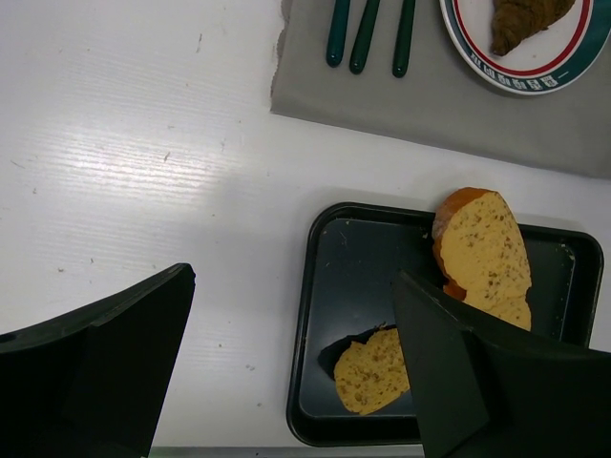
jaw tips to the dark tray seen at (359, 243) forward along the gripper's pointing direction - 14.7cm
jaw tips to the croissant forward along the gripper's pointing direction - 28.9cm
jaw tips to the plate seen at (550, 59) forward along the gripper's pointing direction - 30.1cm
